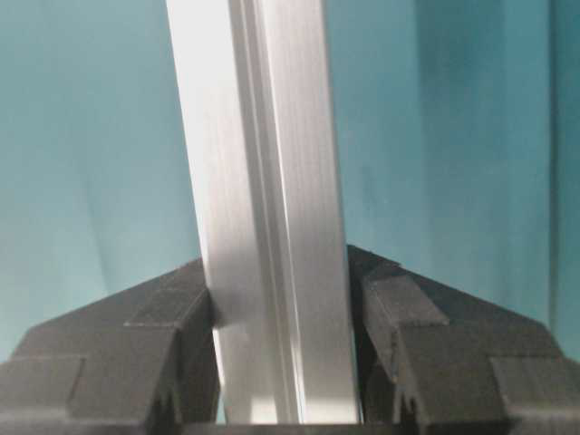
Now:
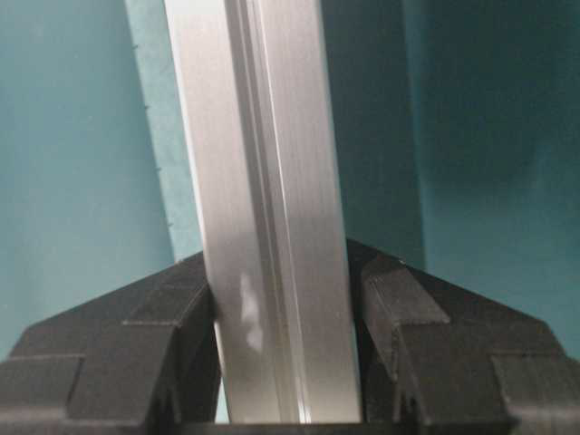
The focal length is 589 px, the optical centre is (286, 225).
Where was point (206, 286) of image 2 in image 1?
on the gripper
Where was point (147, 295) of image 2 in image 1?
on the gripper
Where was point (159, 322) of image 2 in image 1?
on the gripper
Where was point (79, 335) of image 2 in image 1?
on the gripper
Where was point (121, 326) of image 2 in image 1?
on the gripper
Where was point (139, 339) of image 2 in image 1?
on the gripper
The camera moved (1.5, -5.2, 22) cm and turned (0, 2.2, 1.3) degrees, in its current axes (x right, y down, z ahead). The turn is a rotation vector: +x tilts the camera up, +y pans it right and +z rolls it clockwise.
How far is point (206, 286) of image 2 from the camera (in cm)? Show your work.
Same point in image 1: it moves with the camera, so can't triangulate
Depth by eye ≈ 11.6 cm
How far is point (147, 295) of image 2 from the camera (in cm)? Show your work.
Same point in image 1: it moves with the camera, so can't triangulate
Depth by eye ≈ 10.6 cm
